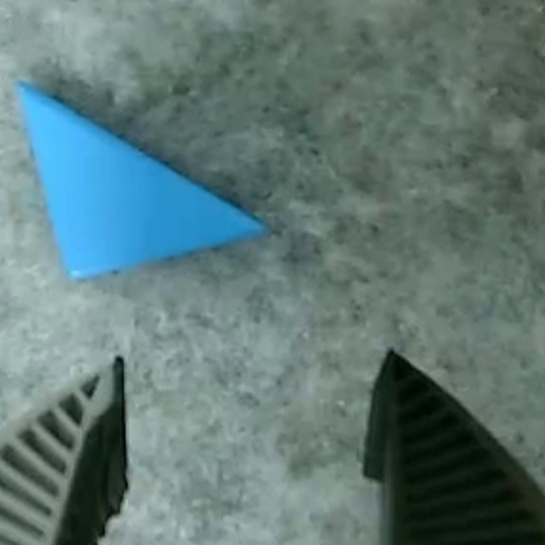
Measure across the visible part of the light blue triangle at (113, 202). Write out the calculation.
Actual span ≈ 2.4 cm
Edge pixels: (71, 274), (142, 153)
Span in pixels = √((142 - 71)² + (274 - 153)²) = 140 px
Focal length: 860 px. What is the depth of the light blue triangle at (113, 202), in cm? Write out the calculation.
Distance from the camera = focal length · actual span / span in pixels = 860 · 2.4 / 140 = 14.7 cm
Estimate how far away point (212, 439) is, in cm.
15.5
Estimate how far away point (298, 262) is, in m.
0.149
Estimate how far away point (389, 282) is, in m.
0.150
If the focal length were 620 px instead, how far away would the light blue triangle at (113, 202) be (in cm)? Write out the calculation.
Distance from the camera = focal length · actual span / span in pixels = 620 · 2.4 / 140 = 10.6 cm
